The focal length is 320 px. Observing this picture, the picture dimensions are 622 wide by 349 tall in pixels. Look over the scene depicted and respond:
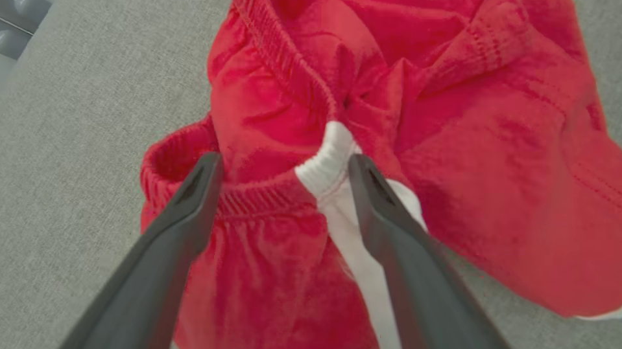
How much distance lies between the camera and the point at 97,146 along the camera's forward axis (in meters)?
0.184

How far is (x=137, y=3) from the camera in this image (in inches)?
7.47

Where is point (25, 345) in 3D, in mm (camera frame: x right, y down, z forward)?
(-179, 110, 182)

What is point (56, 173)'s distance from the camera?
0.617 feet

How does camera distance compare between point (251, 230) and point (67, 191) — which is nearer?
point (251, 230)

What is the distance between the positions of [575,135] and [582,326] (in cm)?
8.7

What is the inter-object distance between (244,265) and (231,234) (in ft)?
0.038

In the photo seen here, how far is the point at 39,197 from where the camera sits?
189mm

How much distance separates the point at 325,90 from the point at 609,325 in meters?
0.163

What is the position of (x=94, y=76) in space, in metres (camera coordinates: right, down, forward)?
(-0.144, -0.065, 0.190)

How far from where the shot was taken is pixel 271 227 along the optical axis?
0.344 ft

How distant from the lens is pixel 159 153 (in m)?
0.113

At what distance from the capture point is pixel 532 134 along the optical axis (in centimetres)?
12.0

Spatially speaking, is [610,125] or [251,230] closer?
[251,230]

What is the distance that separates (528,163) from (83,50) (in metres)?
0.261

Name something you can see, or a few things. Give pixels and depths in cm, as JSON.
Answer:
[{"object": "crumpled red shorts", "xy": [496, 136], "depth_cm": 12.3}, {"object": "elastic waistband", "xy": [256, 195], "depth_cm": 9.8}]

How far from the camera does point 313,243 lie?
0.349 ft

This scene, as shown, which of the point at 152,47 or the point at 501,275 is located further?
the point at 152,47
